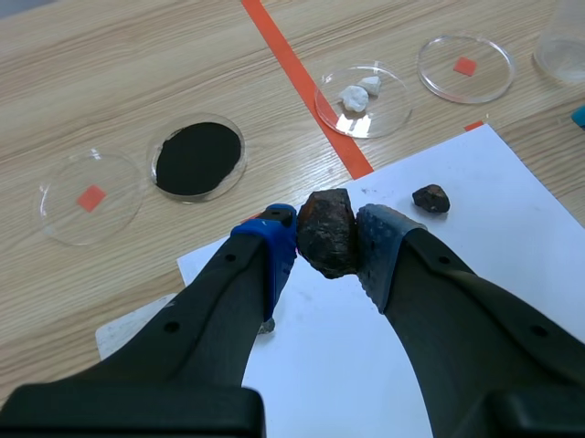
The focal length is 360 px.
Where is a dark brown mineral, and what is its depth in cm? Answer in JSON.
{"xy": [328, 220], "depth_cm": 13.3}
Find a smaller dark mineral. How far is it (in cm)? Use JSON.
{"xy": [430, 197], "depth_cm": 27.5}
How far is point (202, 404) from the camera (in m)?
0.05
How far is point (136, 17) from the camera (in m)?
0.41
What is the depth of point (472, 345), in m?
0.08
